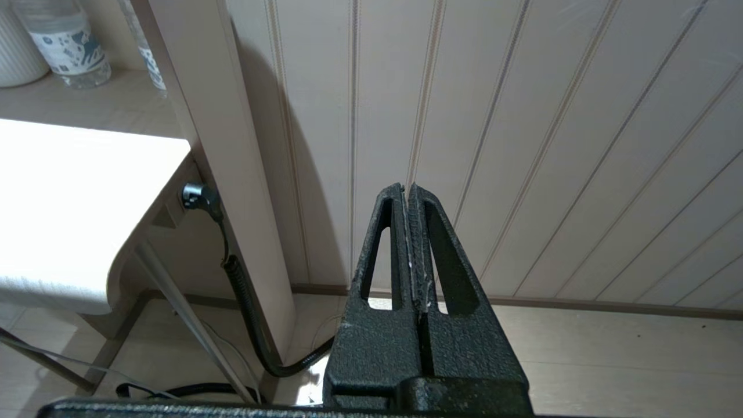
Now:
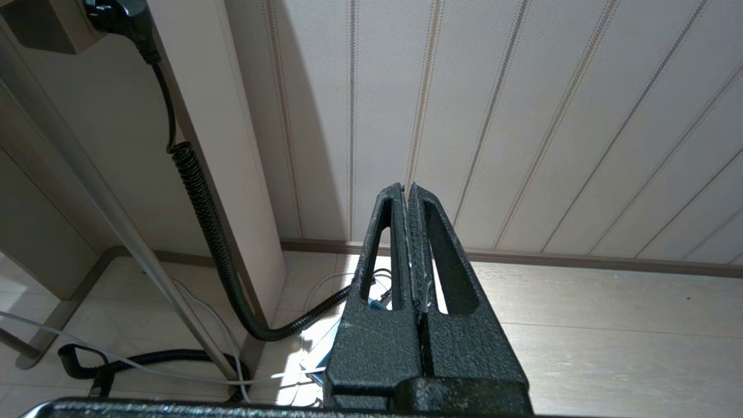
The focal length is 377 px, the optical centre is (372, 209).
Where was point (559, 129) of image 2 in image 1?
[516, 218]
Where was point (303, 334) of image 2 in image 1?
[311, 369]
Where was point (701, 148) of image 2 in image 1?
[629, 231]
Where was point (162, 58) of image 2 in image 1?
[222, 212]
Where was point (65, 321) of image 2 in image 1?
[111, 360]
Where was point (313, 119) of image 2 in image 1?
[321, 205]
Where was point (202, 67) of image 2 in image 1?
[243, 199]
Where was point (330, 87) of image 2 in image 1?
[335, 187]
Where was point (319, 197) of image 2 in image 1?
[325, 256]
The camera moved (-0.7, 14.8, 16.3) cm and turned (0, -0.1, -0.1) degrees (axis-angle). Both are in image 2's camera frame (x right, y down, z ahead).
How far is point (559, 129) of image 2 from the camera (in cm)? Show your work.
In image 1: (516, 218)
Lens distortion: small
With the camera's turn undone = (516, 218) rotated by (0, 0.1, 0.1) degrees = (517, 218)
Disparity in y = 218 − 129 = 89 px
Pixels from centre = 218 − 209 = 9 px
Depth = (focal length × move down − pixels from centre × move ahead) / disparity = (377 × 14.8 − 9 × 16.3) / 89 = (5579.6 − 146.7) / 89 = 5432.9 / 89 = 61.0 cm
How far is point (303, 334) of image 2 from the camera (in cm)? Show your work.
In image 1: (311, 369)
Lens distortion: small
With the camera's turn undone = (311, 369) rotated by (0, 0.1, 0.1) degrees = (311, 369)
Disparity in y = 369 − 334 = 35 px
Pixels from centre = 369 − 209 = 160 px
Depth = (focal length × move down − pixels from centre × move ahead) / disparity = (377 × 14.8 − 160 × 16.3) / 35 = (5579.6 − 2608) / 35 = 2971.6 / 35 = 84.9 cm
